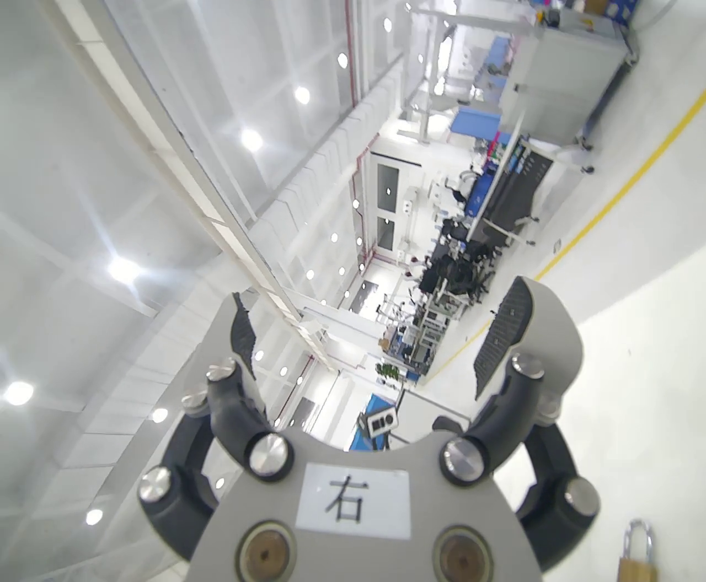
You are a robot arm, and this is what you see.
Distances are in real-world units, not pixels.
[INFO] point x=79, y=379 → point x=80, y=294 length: 1.09 m
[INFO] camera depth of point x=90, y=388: 3.03 m
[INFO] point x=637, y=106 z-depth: 1.68 m
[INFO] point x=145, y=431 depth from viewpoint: 3.27 m
